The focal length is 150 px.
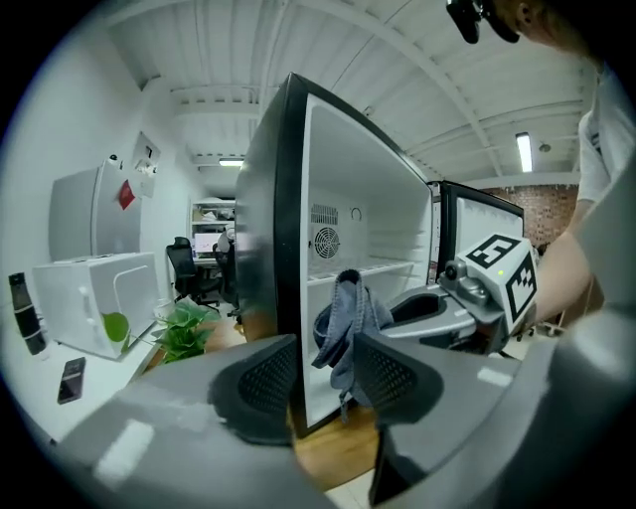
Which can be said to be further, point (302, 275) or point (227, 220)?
point (227, 220)

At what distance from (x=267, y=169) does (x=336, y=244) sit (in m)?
0.304

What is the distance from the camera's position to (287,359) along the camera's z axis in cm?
8.1

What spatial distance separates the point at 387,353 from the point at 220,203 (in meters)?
3.719

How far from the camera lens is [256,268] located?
0.150 metres

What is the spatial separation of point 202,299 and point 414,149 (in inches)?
190.21

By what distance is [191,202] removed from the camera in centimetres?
244.7

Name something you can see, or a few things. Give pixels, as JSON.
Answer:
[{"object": "cloth", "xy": [349, 313]}]

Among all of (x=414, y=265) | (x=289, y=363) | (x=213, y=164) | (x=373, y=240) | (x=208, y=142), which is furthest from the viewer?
(x=213, y=164)

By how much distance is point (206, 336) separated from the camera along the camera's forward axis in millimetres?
255

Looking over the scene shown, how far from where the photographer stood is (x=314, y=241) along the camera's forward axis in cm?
37.1

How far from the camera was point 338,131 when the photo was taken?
5.95 inches

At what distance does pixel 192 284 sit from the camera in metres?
1.810

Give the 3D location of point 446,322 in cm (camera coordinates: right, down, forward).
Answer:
(11.7, 6.2, 11.3)

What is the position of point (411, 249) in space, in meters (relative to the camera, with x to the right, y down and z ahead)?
(0.243, -0.025, 0.379)

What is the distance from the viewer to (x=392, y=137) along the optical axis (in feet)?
6.757

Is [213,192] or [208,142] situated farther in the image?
[213,192]

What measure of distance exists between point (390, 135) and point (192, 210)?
4080 millimetres
